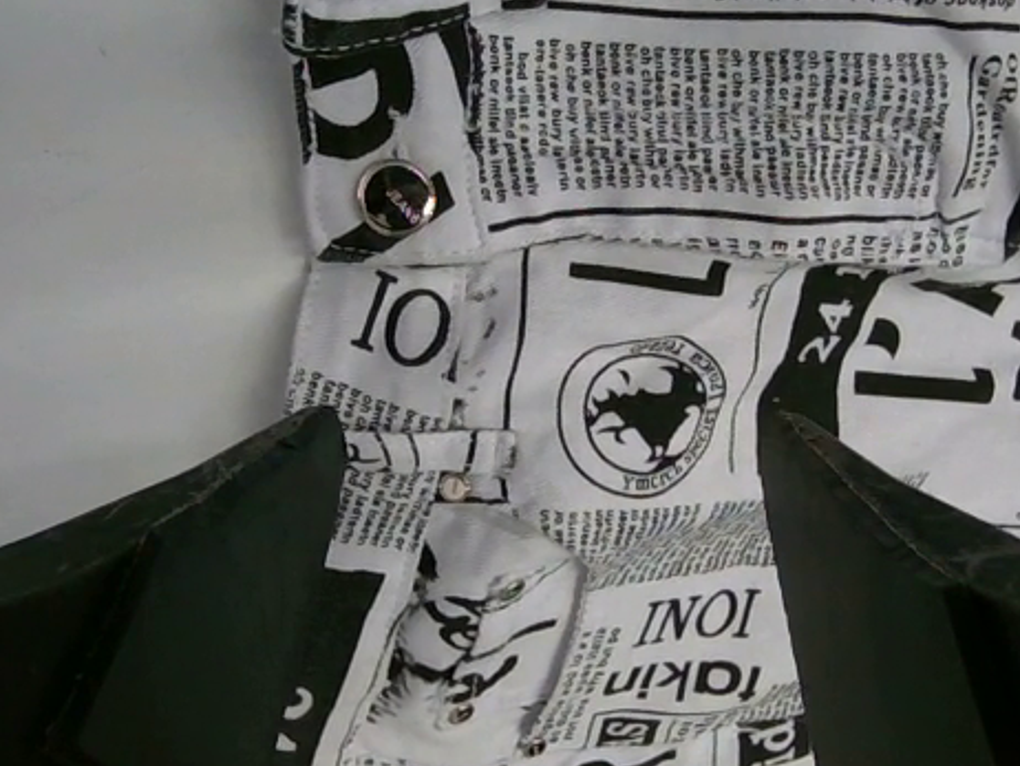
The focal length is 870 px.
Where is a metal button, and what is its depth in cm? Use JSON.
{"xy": [391, 197], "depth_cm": 19.7}
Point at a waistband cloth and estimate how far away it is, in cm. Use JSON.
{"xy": [729, 217], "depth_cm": 21.5}
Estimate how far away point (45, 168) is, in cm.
18.4
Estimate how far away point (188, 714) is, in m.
0.094
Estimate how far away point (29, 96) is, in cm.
17.9
